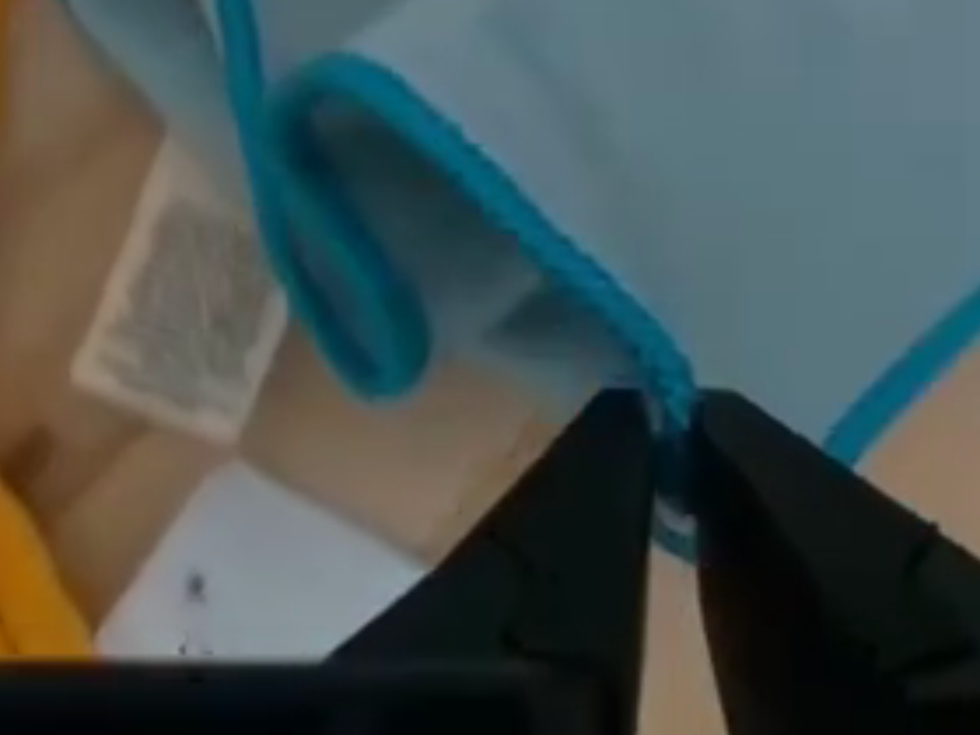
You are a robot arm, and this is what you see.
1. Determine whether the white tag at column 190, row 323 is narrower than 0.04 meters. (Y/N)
Y.
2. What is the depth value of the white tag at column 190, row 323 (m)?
0.161
